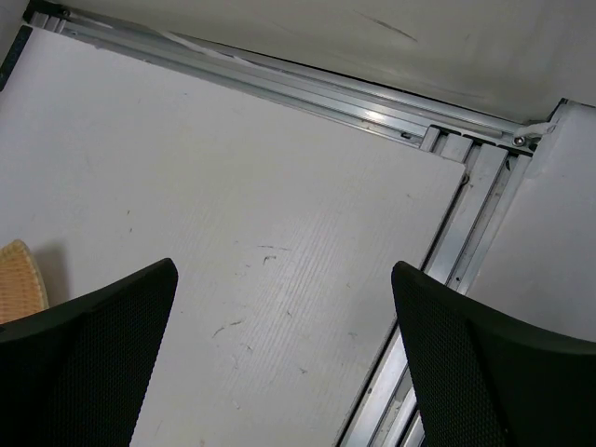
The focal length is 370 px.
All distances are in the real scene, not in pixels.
Input: How far is the spot at pixel (387, 256) to the spot at pixel (505, 57)? A rough figure will do.
Output: 17cm
Input: Would you say the spot at pixel (137, 361) is behind the spot at pixel (106, 199), depth-wise, from the camera's view?
Output: no
Input: If I'm looking through this camera, how far away is the spot at pixel (398, 136)? A rough figure will do.
Output: 33cm
Input: The spot at pixel (505, 57) — depth? A rough figure will do.
Output: 25cm
